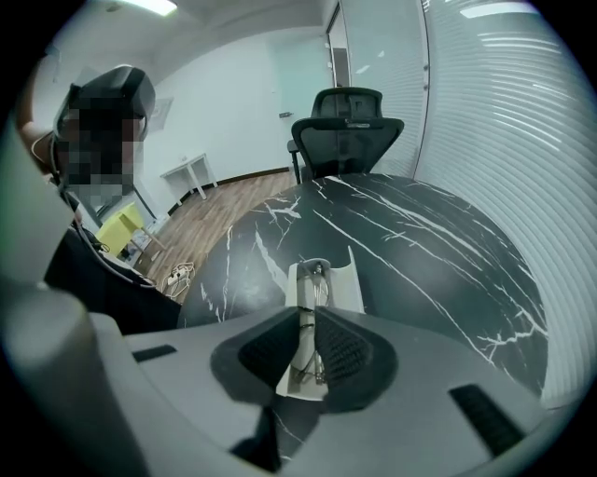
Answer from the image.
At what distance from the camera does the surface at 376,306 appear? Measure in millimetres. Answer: 163 mm.
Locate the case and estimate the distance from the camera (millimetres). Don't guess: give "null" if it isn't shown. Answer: 345,284, 176 mm
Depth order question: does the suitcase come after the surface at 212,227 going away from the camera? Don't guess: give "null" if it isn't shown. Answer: null
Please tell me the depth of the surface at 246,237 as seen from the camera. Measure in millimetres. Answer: 292 mm.
